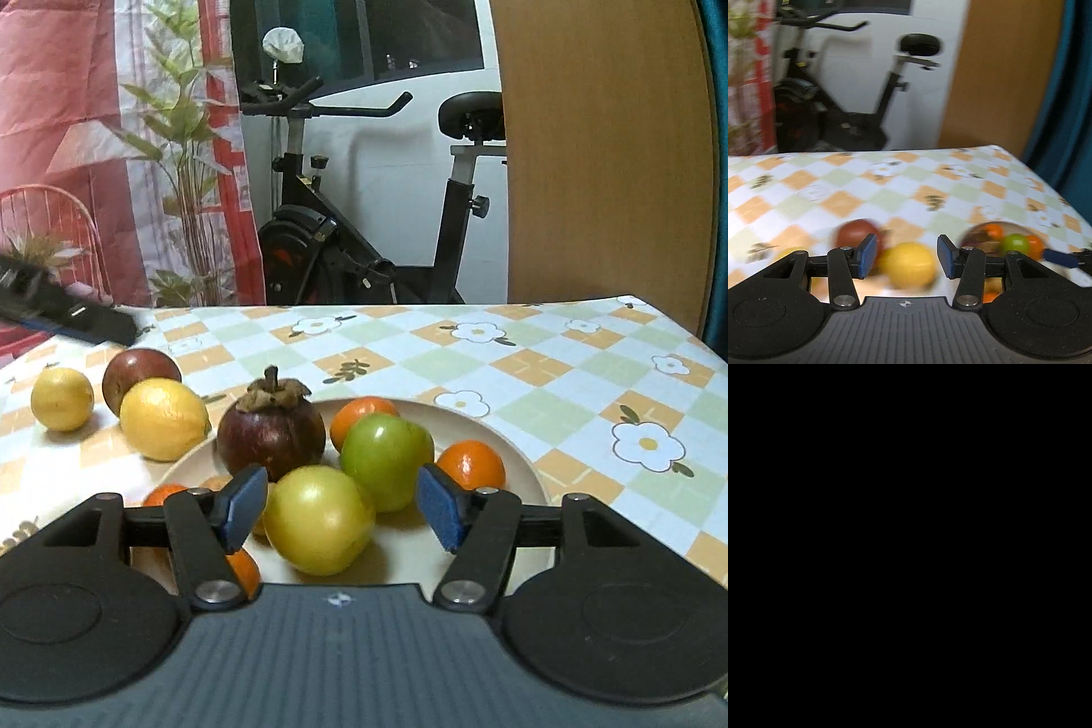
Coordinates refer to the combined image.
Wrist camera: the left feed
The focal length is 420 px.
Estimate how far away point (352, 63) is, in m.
1.30
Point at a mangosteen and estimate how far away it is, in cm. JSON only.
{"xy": [272, 433], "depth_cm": 20.3}
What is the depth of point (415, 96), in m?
1.10
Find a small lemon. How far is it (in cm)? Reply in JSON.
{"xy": [62, 399], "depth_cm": 28.9}
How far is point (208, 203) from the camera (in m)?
1.11
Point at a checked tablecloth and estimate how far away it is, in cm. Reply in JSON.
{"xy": [593, 369], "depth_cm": 31.4}
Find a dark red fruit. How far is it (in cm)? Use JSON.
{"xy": [140, 369], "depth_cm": 29.0}
